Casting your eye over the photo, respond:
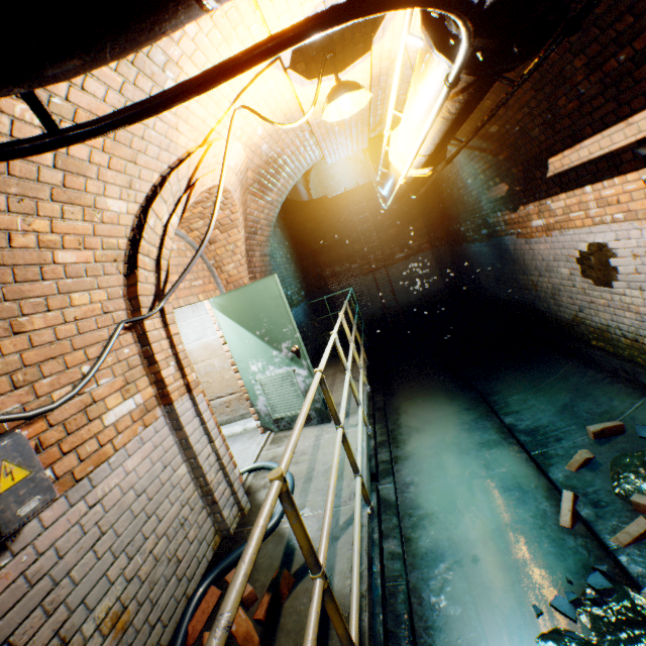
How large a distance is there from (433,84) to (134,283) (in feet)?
8.14

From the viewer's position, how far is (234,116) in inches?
118

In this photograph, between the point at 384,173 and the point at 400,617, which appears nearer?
the point at 400,617

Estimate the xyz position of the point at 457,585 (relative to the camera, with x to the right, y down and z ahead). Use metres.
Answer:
(1.18, 2.30, 2.82)

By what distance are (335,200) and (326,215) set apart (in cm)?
55

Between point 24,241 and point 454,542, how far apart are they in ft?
13.8

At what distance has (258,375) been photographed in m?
4.52

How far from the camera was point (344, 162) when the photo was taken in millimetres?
23047

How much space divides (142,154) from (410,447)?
482 cm

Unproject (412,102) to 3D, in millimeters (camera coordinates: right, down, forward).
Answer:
(602, -1486, 2176)

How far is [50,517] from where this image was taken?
1.74 meters

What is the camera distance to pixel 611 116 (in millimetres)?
2836

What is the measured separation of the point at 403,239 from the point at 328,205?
2649 millimetres

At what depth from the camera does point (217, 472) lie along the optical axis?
3.03 metres

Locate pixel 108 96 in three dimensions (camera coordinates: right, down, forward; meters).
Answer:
(-1.31, -1.39, 1.98)

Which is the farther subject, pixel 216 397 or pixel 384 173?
pixel 384 173

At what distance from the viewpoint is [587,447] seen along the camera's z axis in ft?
11.6

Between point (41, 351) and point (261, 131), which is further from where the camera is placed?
point (261, 131)

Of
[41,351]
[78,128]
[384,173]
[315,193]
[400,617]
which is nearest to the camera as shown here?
[78,128]

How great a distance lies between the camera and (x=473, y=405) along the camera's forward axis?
5.38 metres

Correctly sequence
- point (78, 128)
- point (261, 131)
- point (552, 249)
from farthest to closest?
point (552, 249) > point (261, 131) > point (78, 128)

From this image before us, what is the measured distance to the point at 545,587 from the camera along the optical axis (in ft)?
8.46

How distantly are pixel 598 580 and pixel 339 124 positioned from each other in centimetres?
541
